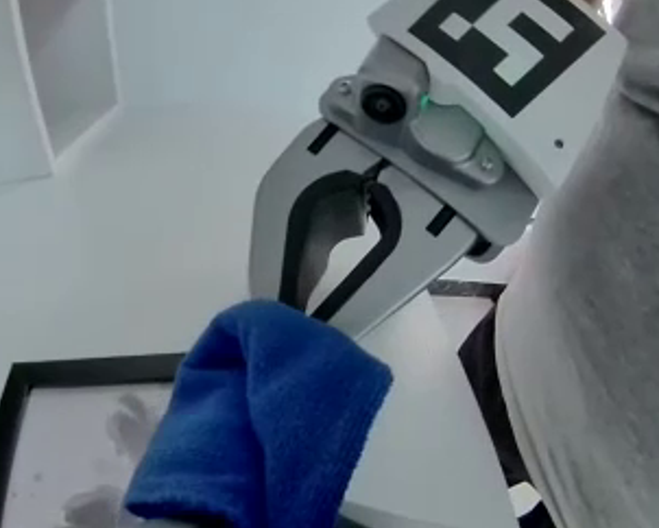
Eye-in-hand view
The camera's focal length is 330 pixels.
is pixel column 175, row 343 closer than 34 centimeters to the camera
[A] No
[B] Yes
[B] Yes
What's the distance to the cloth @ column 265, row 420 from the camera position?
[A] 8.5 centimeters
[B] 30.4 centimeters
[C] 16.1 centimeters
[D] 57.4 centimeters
[A] 8.5 centimeters
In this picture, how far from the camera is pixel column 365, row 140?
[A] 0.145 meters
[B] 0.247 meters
[A] 0.145 meters
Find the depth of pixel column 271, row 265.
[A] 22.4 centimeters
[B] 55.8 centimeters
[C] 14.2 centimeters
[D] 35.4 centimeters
[C] 14.2 centimeters
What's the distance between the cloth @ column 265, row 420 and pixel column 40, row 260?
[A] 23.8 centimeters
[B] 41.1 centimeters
[A] 23.8 centimeters
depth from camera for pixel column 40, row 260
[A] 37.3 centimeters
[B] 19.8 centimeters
[B] 19.8 centimeters
